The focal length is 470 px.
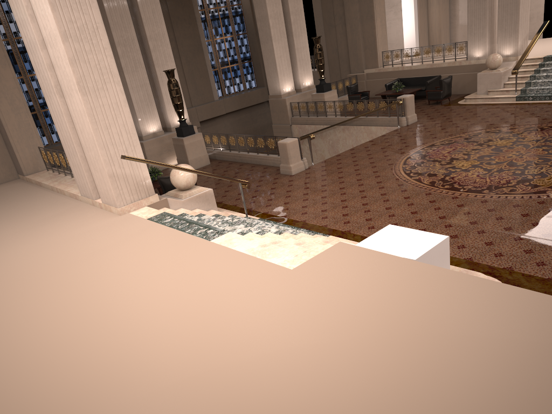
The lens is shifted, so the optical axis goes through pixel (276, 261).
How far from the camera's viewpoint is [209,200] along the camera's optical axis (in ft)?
29.2

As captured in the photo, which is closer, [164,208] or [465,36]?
[164,208]

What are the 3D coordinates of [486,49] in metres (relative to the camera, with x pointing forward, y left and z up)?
(16.08, -7.13, 7.18)

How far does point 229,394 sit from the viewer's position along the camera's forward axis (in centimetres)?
341

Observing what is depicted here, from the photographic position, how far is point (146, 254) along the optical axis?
6102 mm

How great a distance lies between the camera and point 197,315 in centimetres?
450

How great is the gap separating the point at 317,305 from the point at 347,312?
301mm

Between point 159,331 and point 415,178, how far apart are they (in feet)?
23.7

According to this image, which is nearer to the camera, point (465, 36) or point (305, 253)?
point (305, 253)

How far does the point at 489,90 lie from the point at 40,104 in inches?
660

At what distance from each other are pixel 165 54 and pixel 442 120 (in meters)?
8.54

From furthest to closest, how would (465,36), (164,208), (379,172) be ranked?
(465,36) → (379,172) → (164,208)

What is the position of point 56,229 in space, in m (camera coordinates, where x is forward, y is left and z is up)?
(7.82, 3.61, 0.53)

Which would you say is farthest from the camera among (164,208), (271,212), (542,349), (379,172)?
(379,172)

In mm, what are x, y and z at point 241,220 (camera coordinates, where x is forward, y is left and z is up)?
(8143, 596, 708)

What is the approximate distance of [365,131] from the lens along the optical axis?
1533cm

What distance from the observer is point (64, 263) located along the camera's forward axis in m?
6.35

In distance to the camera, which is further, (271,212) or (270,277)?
(271,212)

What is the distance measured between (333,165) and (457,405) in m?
9.49

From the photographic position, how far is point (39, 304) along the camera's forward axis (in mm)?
5333

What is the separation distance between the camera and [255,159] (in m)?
13.3

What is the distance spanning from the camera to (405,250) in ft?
17.3

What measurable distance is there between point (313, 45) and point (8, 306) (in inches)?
1034
